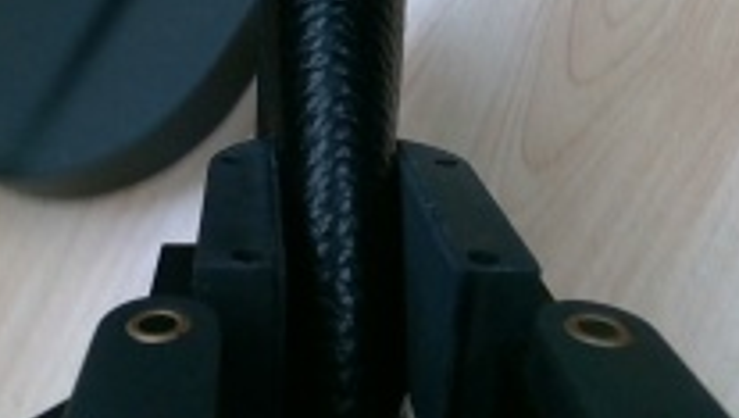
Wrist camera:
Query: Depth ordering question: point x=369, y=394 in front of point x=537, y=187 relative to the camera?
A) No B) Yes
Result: B
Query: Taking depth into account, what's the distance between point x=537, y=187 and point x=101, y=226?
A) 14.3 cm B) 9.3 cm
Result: A
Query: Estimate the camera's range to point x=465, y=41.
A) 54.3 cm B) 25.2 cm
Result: B
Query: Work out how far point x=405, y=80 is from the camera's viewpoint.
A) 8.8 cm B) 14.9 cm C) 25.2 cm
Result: C
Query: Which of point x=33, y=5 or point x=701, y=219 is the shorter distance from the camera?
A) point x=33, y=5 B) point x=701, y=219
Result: B
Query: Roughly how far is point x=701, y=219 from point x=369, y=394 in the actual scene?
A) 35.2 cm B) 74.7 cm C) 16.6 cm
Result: C
